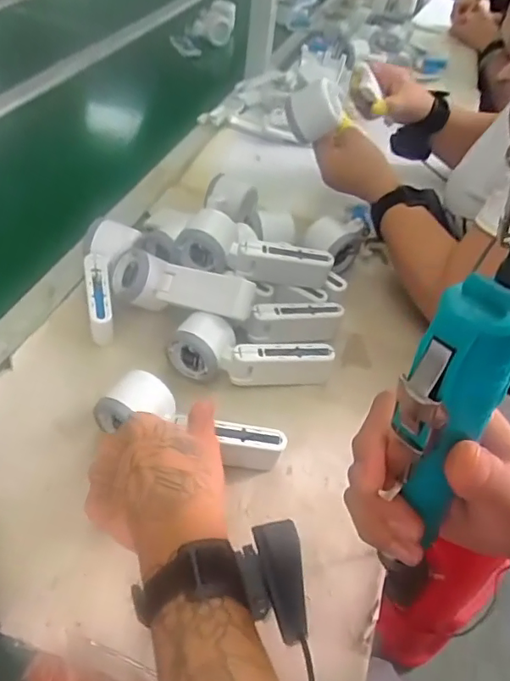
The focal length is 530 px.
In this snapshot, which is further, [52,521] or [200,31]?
[200,31]

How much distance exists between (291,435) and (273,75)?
829mm

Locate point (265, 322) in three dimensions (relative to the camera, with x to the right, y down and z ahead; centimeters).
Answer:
(1.0, -1.5, 56.8)

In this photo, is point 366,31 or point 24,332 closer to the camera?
point 24,332

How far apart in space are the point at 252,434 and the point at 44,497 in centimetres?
18.1

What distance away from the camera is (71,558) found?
0.39 m

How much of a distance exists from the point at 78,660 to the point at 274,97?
94.7 cm

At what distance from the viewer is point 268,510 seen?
43.8 cm

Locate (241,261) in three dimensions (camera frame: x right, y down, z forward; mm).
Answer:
(-15, -80, 575)

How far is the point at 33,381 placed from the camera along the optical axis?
506 millimetres

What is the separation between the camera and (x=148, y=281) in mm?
560

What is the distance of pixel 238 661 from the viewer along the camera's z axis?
0.831 feet

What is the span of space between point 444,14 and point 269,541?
1676 millimetres

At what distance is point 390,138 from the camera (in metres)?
0.83

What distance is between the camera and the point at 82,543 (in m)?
0.40

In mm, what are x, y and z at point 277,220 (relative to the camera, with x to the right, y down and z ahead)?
(26, -141, 664)

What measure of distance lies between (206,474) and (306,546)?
0.415ft

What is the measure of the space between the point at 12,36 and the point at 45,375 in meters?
1.16

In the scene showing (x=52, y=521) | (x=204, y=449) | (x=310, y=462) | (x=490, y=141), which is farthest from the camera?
(x=490, y=141)

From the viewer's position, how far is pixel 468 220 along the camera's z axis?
2.075 ft

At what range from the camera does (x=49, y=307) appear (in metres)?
0.57

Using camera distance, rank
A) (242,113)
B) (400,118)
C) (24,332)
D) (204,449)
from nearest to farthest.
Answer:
1. (204,449)
2. (24,332)
3. (400,118)
4. (242,113)

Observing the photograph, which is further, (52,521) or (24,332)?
(24,332)
